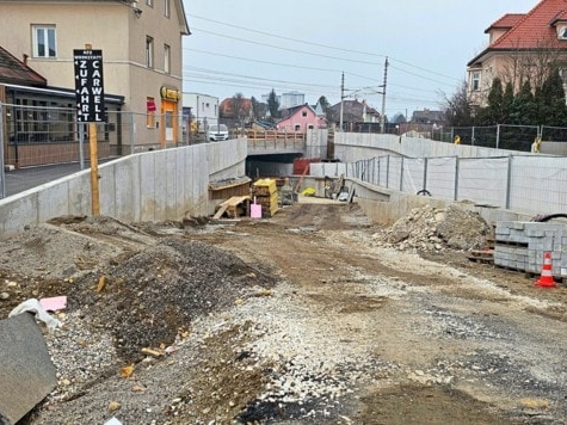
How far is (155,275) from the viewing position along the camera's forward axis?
8.05 meters

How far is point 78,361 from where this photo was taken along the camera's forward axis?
641cm

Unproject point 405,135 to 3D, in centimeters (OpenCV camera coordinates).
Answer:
(916, -580, 4448)

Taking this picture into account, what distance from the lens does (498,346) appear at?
618cm

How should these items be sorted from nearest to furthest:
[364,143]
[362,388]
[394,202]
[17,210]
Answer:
1. [362,388]
2. [17,210]
3. [394,202]
4. [364,143]

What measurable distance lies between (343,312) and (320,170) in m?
48.5

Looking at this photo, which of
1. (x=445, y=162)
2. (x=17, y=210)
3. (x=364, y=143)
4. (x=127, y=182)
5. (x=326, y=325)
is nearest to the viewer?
(x=326, y=325)

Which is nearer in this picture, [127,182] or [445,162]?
[127,182]

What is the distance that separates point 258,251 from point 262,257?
104 centimetres

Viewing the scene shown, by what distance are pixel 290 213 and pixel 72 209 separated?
19789 mm

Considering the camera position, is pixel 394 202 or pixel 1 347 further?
pixel 394 202

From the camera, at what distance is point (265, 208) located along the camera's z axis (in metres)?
28.7

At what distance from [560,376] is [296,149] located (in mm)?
59685

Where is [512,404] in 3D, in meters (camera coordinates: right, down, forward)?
(1.86, 1.55, 4.81)

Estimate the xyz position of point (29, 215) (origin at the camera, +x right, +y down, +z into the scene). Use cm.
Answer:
(-449, 5, 1024)

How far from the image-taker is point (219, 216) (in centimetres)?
2544

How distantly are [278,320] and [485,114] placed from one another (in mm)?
31457

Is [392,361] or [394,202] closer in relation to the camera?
[392,361]

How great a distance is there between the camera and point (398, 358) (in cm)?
568

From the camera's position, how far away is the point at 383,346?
6.02 m

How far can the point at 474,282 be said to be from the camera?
34.3ft

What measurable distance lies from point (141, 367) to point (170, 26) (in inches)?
1191

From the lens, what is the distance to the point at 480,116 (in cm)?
3565
